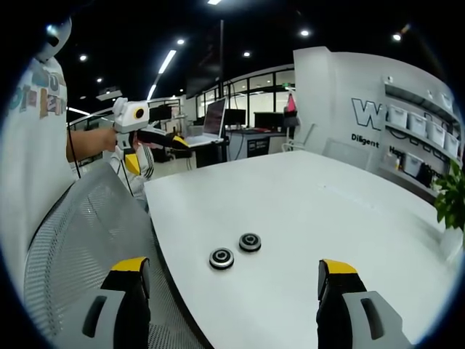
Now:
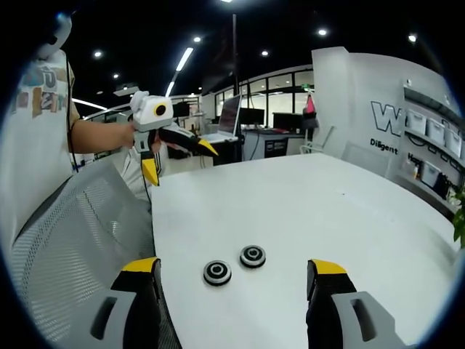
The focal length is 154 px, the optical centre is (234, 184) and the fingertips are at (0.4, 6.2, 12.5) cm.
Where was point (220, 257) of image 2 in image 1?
[223, 245]
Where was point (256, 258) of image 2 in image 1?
[253, 243]
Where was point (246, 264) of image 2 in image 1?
[245, 248]
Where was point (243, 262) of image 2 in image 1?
[242, 248]
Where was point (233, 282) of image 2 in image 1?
[236, 266]
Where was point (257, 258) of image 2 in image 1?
[254, 243]
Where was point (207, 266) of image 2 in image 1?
[212, 253]
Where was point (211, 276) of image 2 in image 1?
[216, 261]
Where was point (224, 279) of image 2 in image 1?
[228, 263]
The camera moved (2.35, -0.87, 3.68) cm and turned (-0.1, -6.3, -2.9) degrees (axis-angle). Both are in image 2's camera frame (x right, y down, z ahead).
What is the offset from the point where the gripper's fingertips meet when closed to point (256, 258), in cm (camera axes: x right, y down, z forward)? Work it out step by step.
Same point in image 1: (253, 243)
Lens distortion: too large to triangulate
Estimated depth ≈ 22.6 cm
Right of the camera ≈ 3.6 cm
Down from the camera ≈ 11.9 cm
Offset = (right, down, depth) - fingertips = (3.6, 11.9, 22.6) - (0.4, 6.2, 12.5) = (3.2, 5.7, 10.1) cm
Between the fingers? no
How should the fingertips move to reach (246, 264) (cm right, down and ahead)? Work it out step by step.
Same point in image 1: (245, 248)
Lens distortion: too large to triangulate
Estimated depth ≈ 22.3 cm
Right of the camera ≈ 2.0 cm
Down from the camera ≈ 12.8 cm
Offset = (right, down, depth) - fingertips = (2.0, 12.8, 22.3) - (0.4, 6.2, 12.5) = (1.6, 6.6, 9.8) cm
Between the fingers? no
